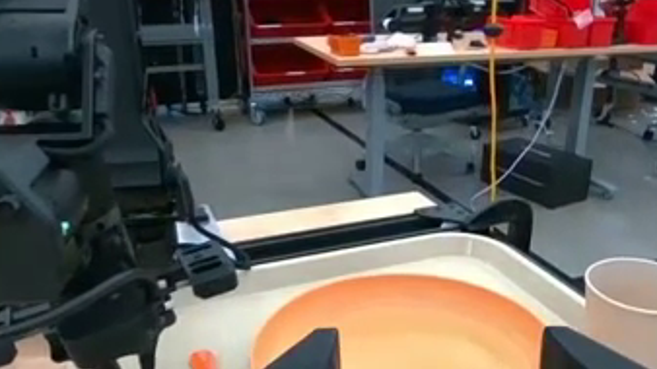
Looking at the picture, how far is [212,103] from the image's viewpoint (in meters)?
4.058

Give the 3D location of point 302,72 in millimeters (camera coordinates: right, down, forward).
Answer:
(-160, -717, 4214)

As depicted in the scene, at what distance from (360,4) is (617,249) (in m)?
2.322

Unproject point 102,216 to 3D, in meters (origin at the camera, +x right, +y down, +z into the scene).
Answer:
(-0.136, 0.021, 0.392)

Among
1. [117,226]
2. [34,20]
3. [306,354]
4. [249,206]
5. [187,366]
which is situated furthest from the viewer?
[249,206]

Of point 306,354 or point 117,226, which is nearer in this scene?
point 306,354

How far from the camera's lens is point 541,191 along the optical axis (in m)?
2.925

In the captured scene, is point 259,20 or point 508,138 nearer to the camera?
point 508,138

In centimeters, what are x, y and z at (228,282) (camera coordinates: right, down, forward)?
(-8.7, 8.8, 55.9)

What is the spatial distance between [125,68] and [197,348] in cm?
24.4

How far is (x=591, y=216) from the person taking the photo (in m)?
2.752

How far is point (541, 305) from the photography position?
580mm

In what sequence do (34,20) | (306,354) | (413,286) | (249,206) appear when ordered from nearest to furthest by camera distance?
(306,354) → (34,20) → (413,286) → (249,206)

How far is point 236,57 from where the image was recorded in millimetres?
4109

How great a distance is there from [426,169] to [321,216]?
2523 mm

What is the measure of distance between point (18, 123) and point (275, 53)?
386.3 cm

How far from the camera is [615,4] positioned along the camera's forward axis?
2781 mm

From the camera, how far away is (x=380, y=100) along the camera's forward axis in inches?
111.60

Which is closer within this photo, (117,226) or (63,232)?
(63,232)

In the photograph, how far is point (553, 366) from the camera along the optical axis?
9.4 centimetres

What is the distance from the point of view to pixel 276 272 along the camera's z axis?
63.0cm

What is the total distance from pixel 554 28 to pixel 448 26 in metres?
0.451

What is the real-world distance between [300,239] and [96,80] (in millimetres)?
386
